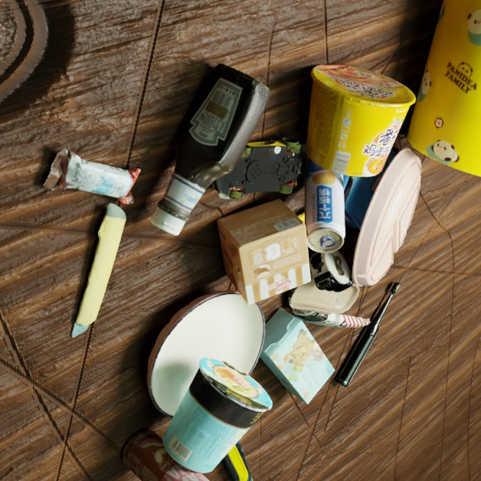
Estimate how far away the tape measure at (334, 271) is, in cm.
106.8
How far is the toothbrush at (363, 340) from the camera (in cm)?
127.7
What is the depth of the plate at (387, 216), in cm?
110.5
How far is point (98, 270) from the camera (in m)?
0.779
